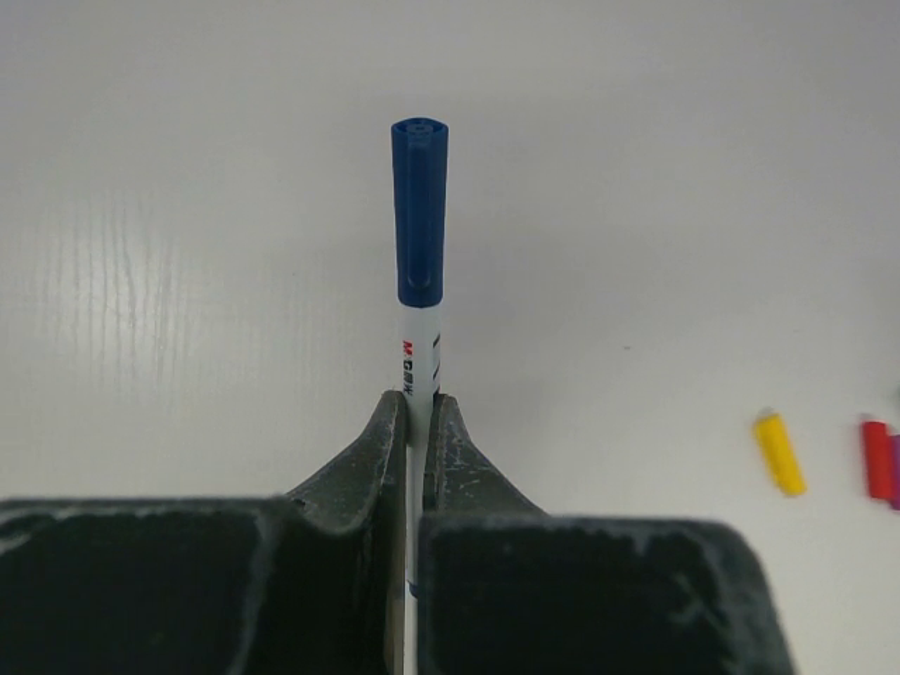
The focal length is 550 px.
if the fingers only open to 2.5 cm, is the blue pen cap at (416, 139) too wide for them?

No

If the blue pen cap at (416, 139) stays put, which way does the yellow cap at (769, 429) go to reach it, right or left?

Left

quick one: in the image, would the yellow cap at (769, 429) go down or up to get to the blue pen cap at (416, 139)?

Up

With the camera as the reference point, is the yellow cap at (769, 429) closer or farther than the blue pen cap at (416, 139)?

Farther

